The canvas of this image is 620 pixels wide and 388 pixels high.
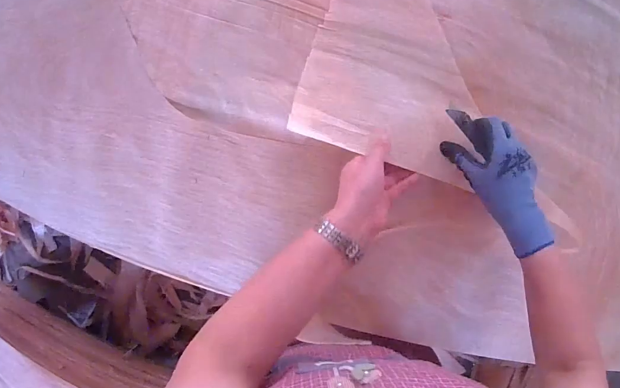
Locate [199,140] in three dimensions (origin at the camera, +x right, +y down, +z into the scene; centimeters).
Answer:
(-15.7, -7.6, 49.6)

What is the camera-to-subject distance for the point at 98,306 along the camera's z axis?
1.248 meters

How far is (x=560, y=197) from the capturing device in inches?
19.49

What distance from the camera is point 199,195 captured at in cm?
51.3

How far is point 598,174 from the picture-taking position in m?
0.488

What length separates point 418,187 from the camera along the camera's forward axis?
1.637 ft

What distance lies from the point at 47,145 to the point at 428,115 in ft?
2.074

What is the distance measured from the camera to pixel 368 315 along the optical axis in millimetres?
542

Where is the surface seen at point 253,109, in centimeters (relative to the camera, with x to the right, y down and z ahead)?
(-7.9, -11.5, 48.8)

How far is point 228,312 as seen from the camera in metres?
0.349

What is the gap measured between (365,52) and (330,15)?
2.91 inches

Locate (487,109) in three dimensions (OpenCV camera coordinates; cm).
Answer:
(25.5, -12.7, 47.7)

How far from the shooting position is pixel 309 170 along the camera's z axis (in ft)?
1.665

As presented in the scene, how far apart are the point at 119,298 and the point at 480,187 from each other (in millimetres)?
1332

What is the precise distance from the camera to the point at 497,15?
462 mm
